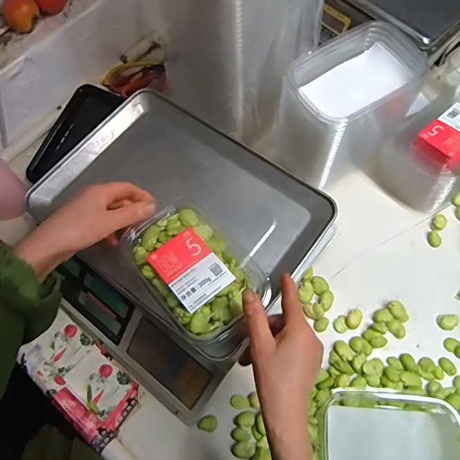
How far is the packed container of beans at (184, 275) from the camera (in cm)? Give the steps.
Endpoints: (140, 223), (225, 335)
True span ≈ 15.7 cm
Apparent span = √((225 − 140)² + (335 − 223)²) = 141 px
Focal length ≈ 400 px
Depth = focal length × true span / apparent span = 400 × 15.7 / 141 = 44.5 cm
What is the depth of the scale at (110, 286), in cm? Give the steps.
Endpoints: (46, 137), (274, 305)
True span ≈ 38.0 cm
Apparent span = √((274 − 46)² + (305 − 137)²) = 283 px
Depth = focal length × true span / apparent span = 400 × 38.0 / 283 = 53.7 cm
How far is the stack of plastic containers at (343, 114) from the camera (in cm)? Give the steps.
Endpoints: (397, 30), (286, 169)
True span ≈ 25.0 cm
Apparent span = √((397 − 286)² + (169 − 30)²) = 178 px
Depth = focal length × true span / apparent span = 400 × 25.0 / 178 = 56.2 cm
